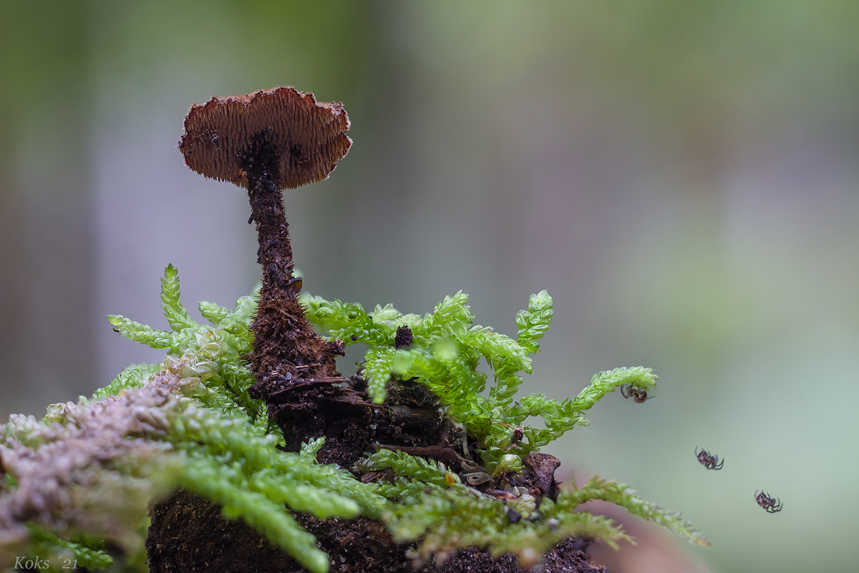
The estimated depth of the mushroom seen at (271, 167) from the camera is 5.0 cm.
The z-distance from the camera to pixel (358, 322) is 5.1 cm.
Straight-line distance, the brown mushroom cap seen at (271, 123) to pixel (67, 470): 3.1 cm.
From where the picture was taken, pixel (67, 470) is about 2.9 cm away.
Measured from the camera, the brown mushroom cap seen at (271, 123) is 4.7 cm away.
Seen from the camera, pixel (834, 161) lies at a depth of 6.7 cm.
